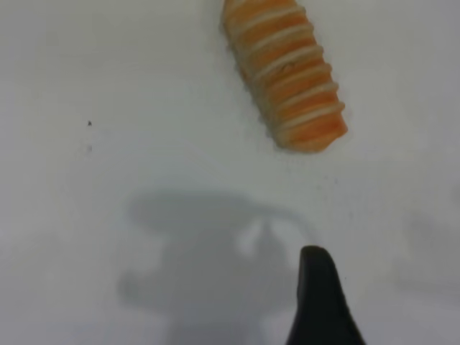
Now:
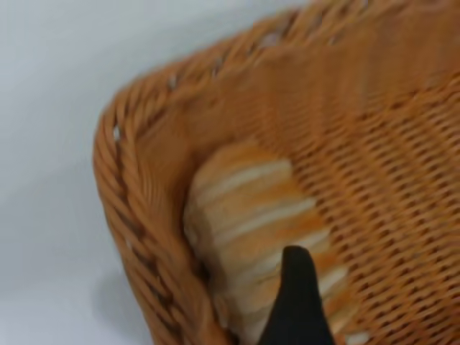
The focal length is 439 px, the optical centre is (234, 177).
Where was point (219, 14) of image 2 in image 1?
out of view
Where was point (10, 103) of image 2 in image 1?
out of view
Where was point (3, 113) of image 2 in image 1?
out of view
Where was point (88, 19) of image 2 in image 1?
out of view
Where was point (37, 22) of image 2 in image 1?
out of view
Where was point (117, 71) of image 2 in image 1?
out of view
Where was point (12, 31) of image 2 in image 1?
out of view
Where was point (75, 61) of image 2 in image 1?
out of view
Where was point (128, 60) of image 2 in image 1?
out of view
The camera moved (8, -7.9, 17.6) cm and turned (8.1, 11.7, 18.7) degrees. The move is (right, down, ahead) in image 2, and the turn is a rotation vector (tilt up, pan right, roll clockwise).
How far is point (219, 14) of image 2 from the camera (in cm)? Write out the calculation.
Match in image 1: out of view, so can't triangulate
Depth ≈ 27.5 cm
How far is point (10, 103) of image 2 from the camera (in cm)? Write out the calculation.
Match in image 1: out of view, so can't triangulate
Depth ≈ 22.7 cm
